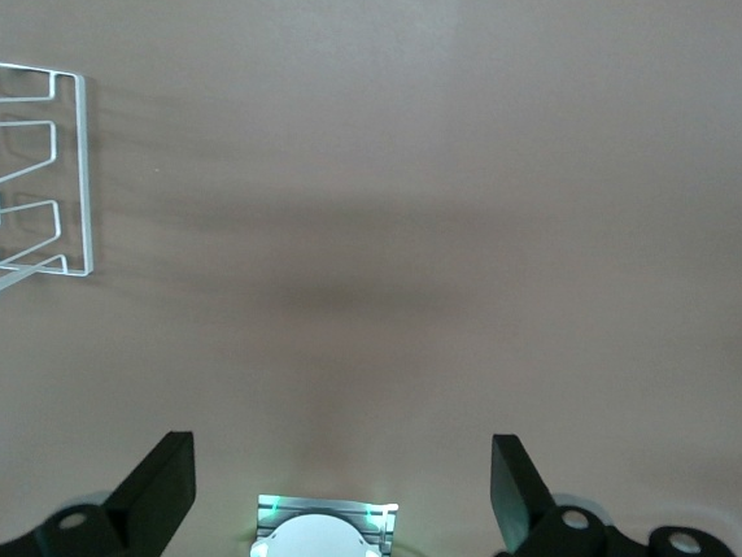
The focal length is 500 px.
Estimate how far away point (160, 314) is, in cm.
61.5
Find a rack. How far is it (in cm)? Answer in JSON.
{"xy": [23, 118], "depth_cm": 54.3}
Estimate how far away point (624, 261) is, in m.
0.598
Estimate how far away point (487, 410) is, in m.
0.661
